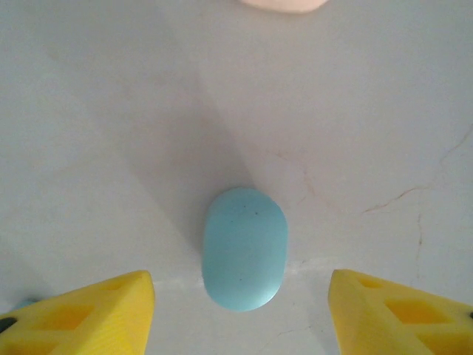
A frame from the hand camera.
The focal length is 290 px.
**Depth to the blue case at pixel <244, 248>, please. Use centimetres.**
13.1 cm

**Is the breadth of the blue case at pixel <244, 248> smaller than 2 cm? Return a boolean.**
false

